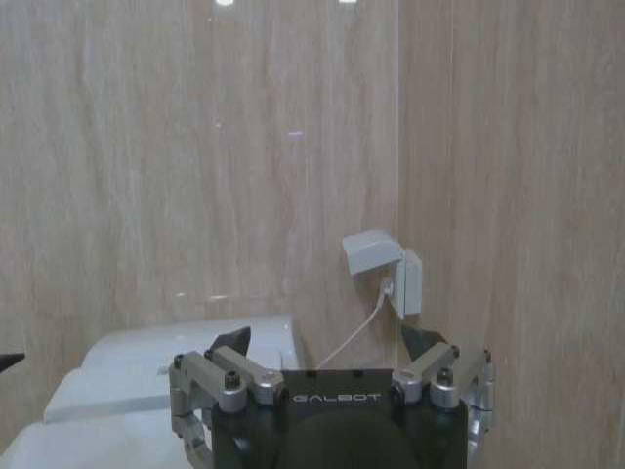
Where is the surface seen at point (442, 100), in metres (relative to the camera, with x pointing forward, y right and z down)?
(0.547, 0.221, -0.186)

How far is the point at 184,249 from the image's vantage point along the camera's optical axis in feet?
2.472

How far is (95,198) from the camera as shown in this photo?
2.365 ft

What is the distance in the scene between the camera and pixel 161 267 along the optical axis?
2.479 ft

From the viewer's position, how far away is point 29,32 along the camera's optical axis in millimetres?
673

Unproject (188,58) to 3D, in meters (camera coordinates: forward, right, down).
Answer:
(0.693, -0.280, -0.306)

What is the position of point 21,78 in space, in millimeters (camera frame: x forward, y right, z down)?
(681, -638, -268)

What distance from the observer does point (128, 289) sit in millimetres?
757

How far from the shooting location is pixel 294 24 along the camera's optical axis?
27.67 inches

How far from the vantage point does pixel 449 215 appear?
535 millimetres

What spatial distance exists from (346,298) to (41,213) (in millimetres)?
728

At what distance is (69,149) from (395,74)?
0.755m

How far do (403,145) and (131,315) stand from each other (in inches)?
28.32

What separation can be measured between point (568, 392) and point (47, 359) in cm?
101.8

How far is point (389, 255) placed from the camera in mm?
642

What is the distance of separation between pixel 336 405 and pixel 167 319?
74.3 centimetres

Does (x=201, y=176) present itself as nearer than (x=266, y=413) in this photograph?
No

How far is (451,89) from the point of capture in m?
0.518

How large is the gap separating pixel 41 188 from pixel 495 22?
3.011 feet

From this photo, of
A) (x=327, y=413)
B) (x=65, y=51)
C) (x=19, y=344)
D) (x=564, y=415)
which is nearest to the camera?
(x=327, y=413)

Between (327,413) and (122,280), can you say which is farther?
(122,280)

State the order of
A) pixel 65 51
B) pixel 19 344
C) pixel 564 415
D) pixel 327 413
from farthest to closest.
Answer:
pixel 19 344 → pixel 65 51 → pixel 564 415 → pixel 327 413

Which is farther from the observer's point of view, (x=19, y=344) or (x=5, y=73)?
(x=19, y=344)
